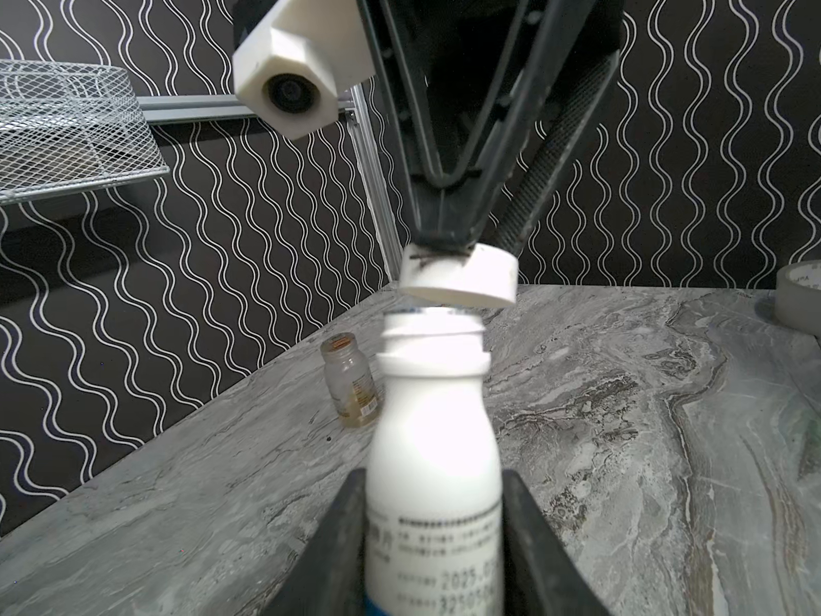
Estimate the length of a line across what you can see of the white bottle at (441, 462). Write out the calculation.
Physical span: about 3.0 cm
Edge pixels: (368, 462), (499, 462)
Apparent span = 499 - 368 = 131 px
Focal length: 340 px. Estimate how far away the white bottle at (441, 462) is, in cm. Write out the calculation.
Depth = focal length * physical span / apparent span = 340 * 3.0 / 131 = 7.8 cm
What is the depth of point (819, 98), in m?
0.398
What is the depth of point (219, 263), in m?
0.583
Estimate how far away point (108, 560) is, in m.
0.313
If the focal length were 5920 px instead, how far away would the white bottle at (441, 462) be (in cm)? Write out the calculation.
Depth = focal length * physical span / apparent span = 5920 * 3.0 / 131 = 135.6 cm
